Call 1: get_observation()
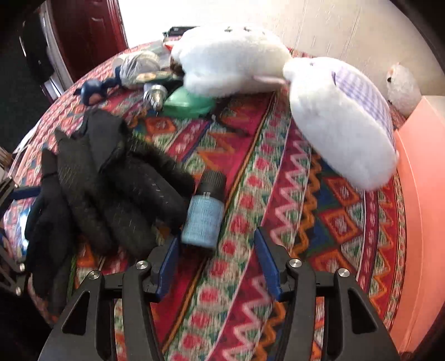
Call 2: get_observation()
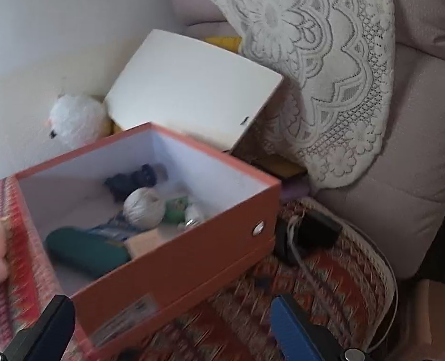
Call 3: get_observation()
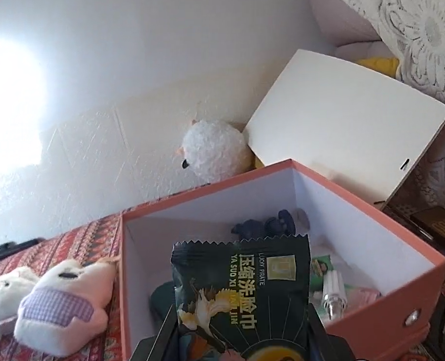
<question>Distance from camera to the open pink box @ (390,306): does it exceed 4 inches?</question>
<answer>yes</answer>
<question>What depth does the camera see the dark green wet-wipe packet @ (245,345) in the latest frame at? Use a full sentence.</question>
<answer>The z-distance from the camera to the dark green wet-wipe packet @ (245,345) in the latest frame is 3.4 inches.</answer>
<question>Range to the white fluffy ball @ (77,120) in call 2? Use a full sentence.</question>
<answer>The white fluffy ball @ (77,120) in call 2 is at a depth of 30.8 inches.</answer>
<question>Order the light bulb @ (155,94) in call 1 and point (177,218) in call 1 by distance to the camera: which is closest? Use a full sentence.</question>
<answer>Between the light bulb @ (155,94) in call 1 and point (177,218) in call 1, the one that comes first in depth is point (177,218) in call 1.</answer>
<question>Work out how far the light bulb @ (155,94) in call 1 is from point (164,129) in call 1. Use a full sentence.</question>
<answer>The segment joining the light bulb @ (155,94) in call 1 and point (164,129) in call 1 has a length of 1.8 inches.</answer>
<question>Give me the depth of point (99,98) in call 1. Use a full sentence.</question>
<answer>As far as I can tell, point (99,98) in call 1 is 9.1 inches from the camera.</answer>
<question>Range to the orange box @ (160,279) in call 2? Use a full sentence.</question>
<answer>The z-distance from the camera to the orange box @ (160,279) in call 2 is 12.4 inches.</answer>
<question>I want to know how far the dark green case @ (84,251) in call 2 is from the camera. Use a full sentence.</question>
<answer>The estimated depth of the dark green case @ (84,251) in call 2 from the camera is 16.3 inches.</answer>
